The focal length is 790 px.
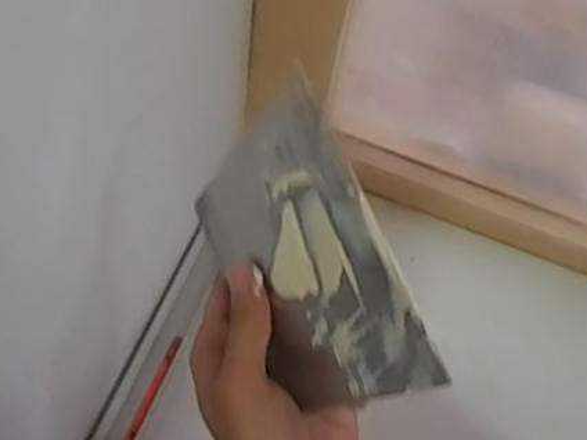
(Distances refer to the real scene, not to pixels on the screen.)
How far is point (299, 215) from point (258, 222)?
1.15 inches

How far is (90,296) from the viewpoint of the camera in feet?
1.78

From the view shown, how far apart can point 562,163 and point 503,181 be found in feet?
0.24

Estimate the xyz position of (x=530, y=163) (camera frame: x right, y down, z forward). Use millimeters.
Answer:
(244, -58, 808)

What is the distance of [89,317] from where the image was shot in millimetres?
553

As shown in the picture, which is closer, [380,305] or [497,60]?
[380,305]

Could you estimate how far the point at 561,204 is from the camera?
794 millimetres

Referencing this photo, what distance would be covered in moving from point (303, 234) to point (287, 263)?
17mm

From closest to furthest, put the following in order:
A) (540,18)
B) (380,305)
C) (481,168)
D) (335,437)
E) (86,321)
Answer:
(380,305) < (335,437) < (86,321) < (481,168) < (540,18)

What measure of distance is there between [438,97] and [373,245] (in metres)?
0.55

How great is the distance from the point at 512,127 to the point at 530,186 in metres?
0.07

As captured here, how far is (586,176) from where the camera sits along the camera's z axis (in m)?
0.81

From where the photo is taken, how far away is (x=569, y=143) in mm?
826

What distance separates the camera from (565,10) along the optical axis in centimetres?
91.0

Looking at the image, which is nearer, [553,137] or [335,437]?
[335,437]

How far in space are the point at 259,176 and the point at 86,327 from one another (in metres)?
0.26

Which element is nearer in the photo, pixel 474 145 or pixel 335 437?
pixel 335 437

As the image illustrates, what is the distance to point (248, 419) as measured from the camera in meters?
0.33

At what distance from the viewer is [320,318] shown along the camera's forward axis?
33.8 centimetres

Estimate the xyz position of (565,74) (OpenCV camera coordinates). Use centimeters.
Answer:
(30.1, -16.2, 87.0)

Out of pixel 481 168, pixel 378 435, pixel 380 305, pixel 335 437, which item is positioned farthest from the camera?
pixel 481 168

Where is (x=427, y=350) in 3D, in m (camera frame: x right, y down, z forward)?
(0.051, 0.050, 0.299)

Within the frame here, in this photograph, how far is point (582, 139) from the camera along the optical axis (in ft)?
2.74
